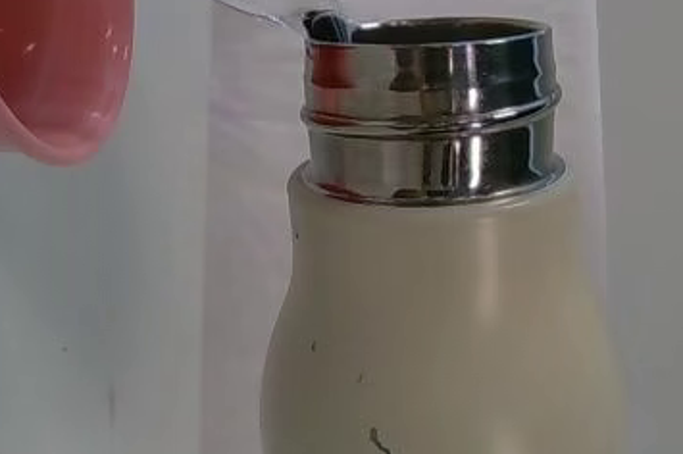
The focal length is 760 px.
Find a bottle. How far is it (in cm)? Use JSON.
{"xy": [441, 420], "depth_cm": 12.2}
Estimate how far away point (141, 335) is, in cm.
40.3
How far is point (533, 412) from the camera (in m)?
0.124
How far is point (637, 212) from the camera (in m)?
0.685
